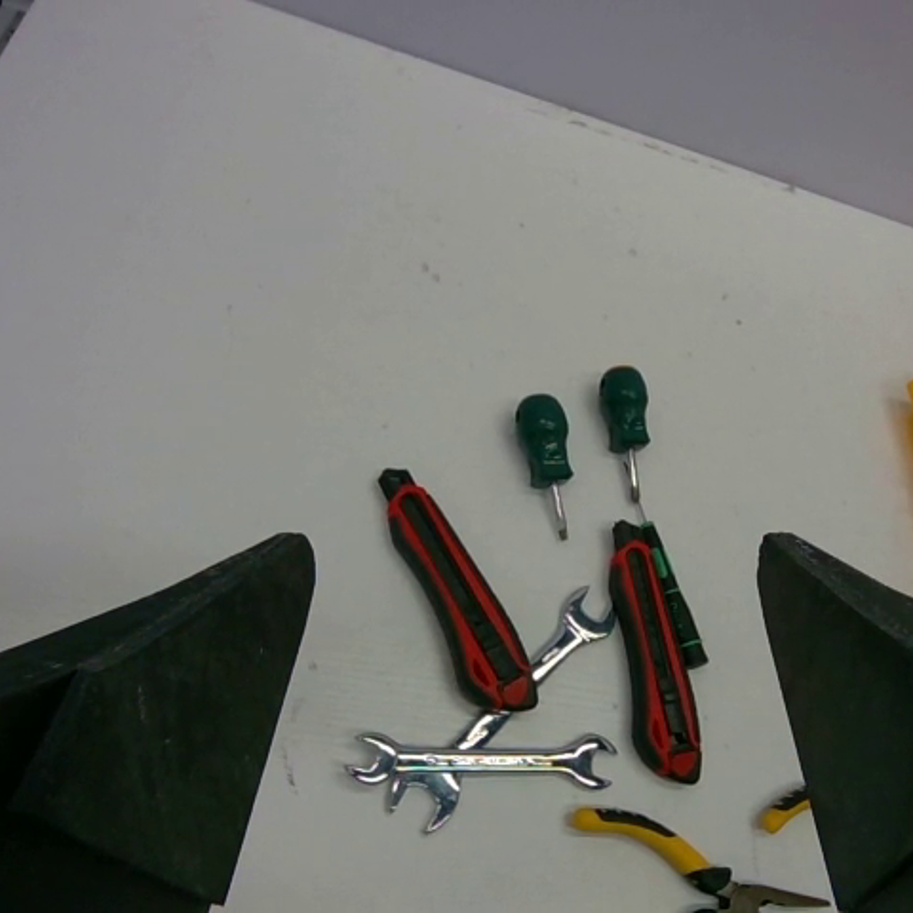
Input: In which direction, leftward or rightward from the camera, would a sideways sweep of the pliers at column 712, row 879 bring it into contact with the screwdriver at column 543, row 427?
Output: Leftward.
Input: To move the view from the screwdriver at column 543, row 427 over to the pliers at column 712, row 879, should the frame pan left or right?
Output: Right.
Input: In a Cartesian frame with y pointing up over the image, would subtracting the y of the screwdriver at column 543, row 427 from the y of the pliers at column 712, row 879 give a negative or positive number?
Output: Negative.
